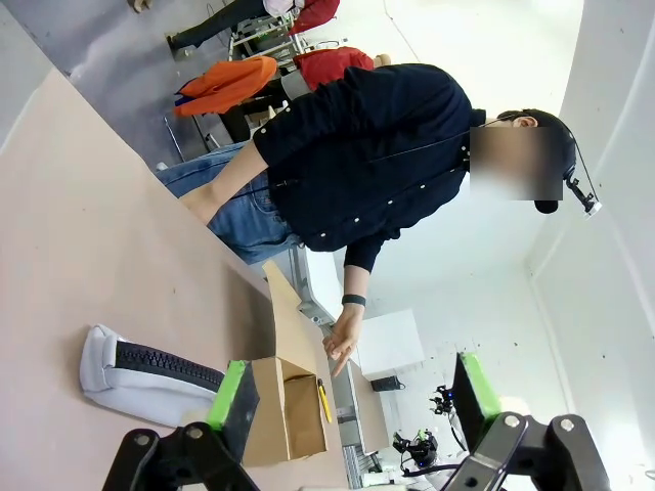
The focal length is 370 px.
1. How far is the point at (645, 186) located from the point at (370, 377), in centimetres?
212.9 cm
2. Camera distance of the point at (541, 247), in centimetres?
296.4 cm
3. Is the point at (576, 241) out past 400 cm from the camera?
no
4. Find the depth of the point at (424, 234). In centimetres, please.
290.5 cm
